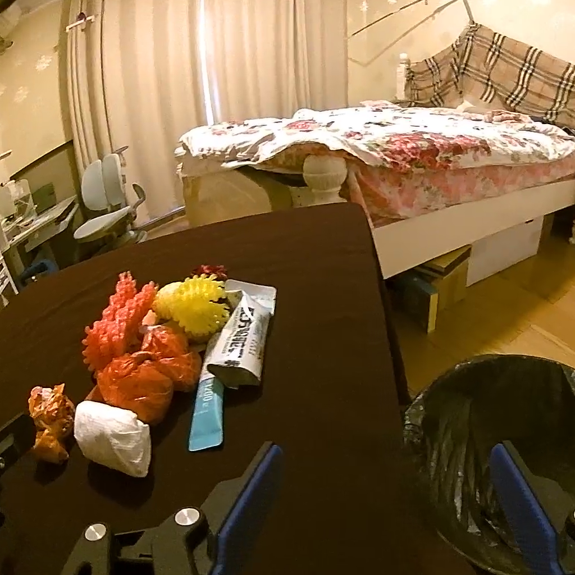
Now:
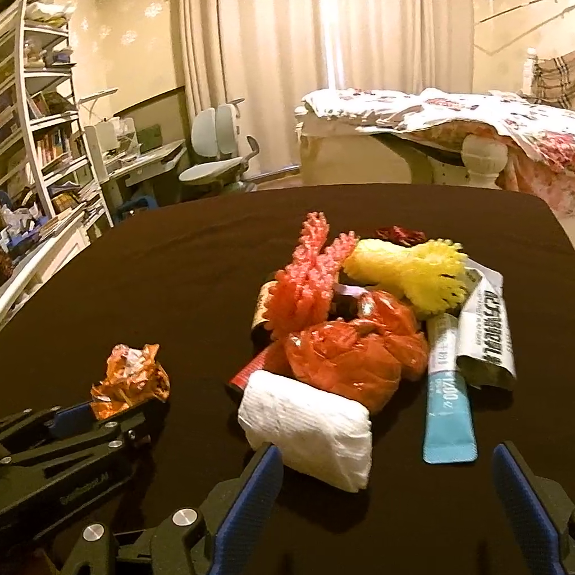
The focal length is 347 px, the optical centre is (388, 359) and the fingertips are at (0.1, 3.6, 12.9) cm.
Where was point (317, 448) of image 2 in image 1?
[106, 445]
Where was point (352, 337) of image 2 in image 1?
[130, 366]
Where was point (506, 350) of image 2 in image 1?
[248, 353]
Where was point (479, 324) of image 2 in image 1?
[230, 336]
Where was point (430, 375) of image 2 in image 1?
[199, 384]
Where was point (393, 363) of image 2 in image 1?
[163, 380]
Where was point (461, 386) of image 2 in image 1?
[218, 388]
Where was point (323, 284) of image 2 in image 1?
[114, 331]
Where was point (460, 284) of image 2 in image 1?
[223, 306]
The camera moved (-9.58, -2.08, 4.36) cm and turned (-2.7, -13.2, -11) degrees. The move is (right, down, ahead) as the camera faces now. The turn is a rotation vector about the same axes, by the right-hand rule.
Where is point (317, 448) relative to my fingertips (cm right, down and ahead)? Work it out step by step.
Same point in image 1: (106, 445)
Lens distortion: too large to triangulate
Depth by eye ≈ 12.5 cm
Right of the camera ≈ -2.7 cm
Down from the camera ≈ 3.3 cm
Offset = (right, down, depth) - fingertips = (-2.7, 3.3, 12.5) - (0.1, 3.6, 12.9) = (-2.8, -0.3, -0.4) cm
Between the fingers? maybe
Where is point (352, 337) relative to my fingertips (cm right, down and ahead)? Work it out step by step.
Same point in image 1: (130, 366)
Lens distortion: too large to triangulate
Depth by eye ≈ 15.3 cm
Right of the camera = (x - centre x) * depth / focal length = (352 - 388) * 15.3 / 347 = -1.6 cm
Down from the camera = (y - centre y) * depth / focal length = (337 - 359) * 15.3 / 347 = -1.0 cm
Offset = (right, down, depth) - fingertips = (-1.6, -1.0, 15.3) - (0.1, 3.6, 12.9) = (-1.7, -4.6, 2.4) cm
Between the fingers? no
